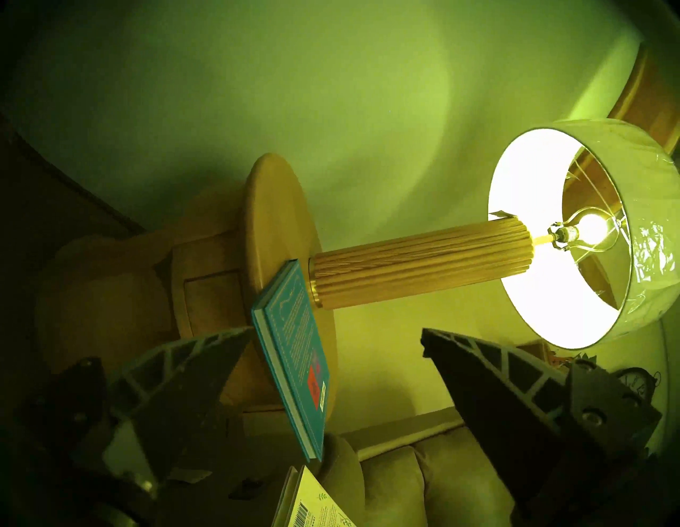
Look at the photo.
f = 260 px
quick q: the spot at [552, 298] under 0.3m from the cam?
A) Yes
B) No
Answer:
B
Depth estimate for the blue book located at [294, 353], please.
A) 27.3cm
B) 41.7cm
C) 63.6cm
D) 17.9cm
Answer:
A
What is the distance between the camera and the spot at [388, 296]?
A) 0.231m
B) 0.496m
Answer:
B
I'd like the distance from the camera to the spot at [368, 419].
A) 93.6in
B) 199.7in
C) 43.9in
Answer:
C
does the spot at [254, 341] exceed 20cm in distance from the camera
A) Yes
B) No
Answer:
A
